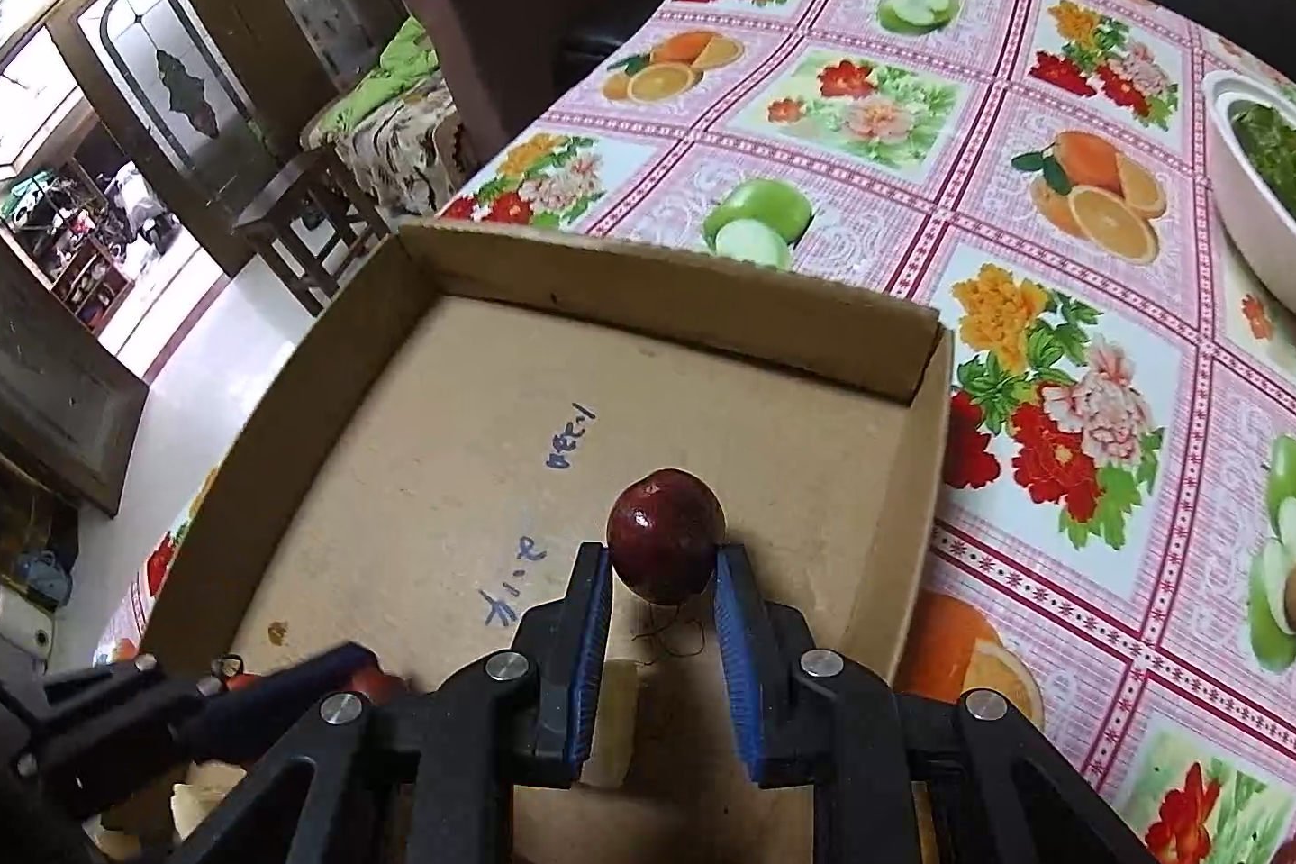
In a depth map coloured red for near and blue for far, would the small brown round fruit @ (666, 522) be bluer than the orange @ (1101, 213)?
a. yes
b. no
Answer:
b
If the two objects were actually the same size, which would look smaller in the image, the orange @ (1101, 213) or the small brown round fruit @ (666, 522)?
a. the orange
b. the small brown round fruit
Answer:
a
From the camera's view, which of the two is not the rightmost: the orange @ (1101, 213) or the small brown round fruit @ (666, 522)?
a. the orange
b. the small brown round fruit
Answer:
b
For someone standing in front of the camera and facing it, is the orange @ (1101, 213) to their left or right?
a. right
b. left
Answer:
b
